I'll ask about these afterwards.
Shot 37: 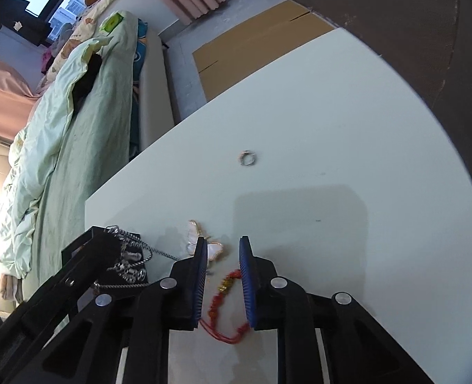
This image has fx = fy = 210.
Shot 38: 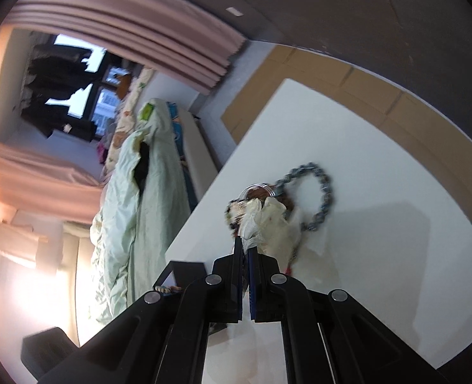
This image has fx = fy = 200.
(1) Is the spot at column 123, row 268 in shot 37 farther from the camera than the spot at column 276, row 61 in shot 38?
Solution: no
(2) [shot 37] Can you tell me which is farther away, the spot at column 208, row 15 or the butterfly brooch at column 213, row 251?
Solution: spot at column 208, row 15
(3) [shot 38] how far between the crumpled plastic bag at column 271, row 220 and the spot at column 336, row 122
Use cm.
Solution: 12.6
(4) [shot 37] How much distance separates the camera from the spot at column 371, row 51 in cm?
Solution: 13.3
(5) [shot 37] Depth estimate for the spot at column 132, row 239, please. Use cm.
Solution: 20.0
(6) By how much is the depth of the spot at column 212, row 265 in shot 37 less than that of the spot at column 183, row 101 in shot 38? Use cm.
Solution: 142.5
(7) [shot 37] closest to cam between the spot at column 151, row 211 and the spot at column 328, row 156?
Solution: spot at column 328, row 156
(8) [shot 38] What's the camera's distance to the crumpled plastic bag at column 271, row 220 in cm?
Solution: 14.4
